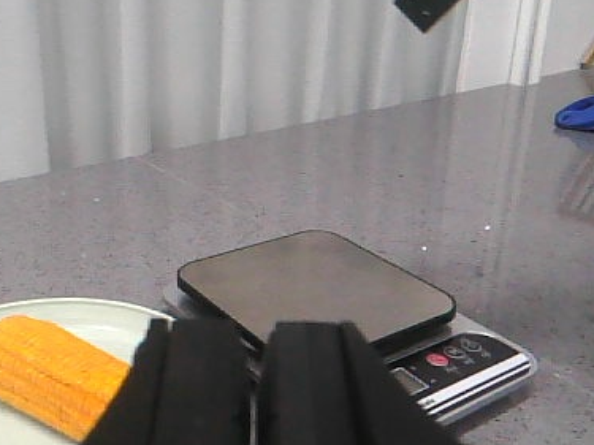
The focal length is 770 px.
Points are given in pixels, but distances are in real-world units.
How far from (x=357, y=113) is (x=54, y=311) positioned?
25.82 inches

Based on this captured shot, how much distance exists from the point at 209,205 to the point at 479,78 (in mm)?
644

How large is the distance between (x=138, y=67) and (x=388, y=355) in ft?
1.509

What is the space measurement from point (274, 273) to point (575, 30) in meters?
1.010

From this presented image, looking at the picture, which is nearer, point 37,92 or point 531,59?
point 37,92

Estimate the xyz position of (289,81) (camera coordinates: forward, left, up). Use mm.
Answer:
(951, 10, 174)

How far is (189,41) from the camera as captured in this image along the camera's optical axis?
825 mm

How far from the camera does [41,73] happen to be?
0.728 metres

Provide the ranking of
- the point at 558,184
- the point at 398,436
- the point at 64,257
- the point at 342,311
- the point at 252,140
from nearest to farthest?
the point at 398,436
the point at 342,311
the point at 64,257
the point at 558,184
the point at 252,140

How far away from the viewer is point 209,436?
0.087m

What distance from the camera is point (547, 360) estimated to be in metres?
0.496

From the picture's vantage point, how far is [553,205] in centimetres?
76.1

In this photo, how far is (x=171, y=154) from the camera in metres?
0.856

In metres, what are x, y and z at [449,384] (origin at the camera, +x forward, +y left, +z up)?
(0.428, -0.082, -0.087)

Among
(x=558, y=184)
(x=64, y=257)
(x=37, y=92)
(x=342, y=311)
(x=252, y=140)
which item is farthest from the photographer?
(x=252, y=140)

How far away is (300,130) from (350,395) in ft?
2.883

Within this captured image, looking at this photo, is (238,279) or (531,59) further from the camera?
(531,59)

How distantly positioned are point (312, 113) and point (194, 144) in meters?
0.185

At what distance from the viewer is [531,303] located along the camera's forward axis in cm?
56.6

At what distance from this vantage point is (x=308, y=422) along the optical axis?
94mm

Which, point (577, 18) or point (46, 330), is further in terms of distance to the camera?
point (577, 18)

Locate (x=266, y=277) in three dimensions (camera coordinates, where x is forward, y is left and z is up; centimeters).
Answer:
(50.7, 2.0, -3.6)

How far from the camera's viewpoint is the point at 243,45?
0.855 metres
